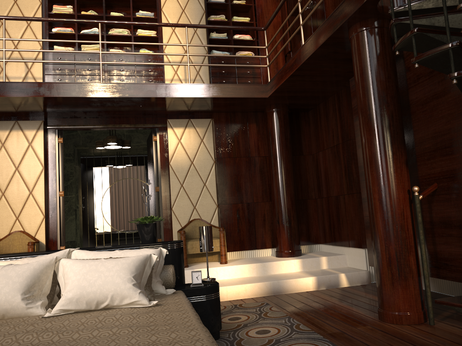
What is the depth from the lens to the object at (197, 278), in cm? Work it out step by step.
Opposite edges: (197, 270), (197, 287)
Actual span parallel to the image plane ≈ 11.1 cm
Span in pixels = 287 − 270 = 17 px
Focal length ≈ 400 px
Distance = focal length × actual span ÷ span in pixels = 400 × 11.1 ÷ 17 = 261.2 cm
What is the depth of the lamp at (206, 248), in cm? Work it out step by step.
Opposite edges: (205, 225), (209, 282)
Actual span parallel to the image plane ≈ 39.8 cm
Span in pixels = √((209 − 205)² + (282 − 225)²) = 57 px
Distance = focal length × actual span ÷ span in pixels = 400 × 39.8 ÷ 57 = 279.3 cm
